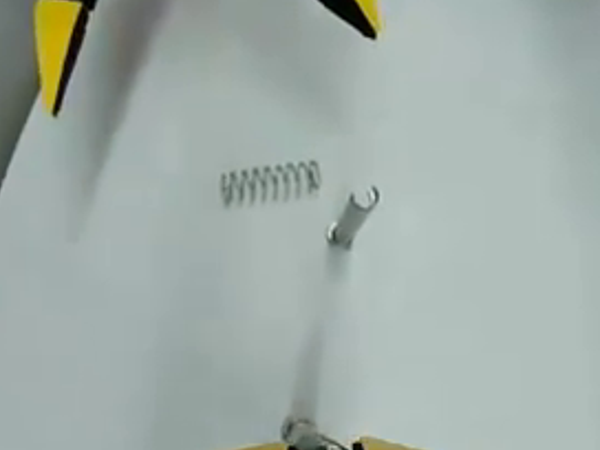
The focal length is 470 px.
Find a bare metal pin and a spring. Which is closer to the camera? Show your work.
Bare metal pin: at (356, 215), depth ≈ 20.1 cm
Spring: at (292, 181), depth ≈ 25.5 cm
Depths: 20.1 < 25.5
Answer: bare metal pin
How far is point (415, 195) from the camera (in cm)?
26.2
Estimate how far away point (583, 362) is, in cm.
24.4
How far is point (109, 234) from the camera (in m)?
0.234
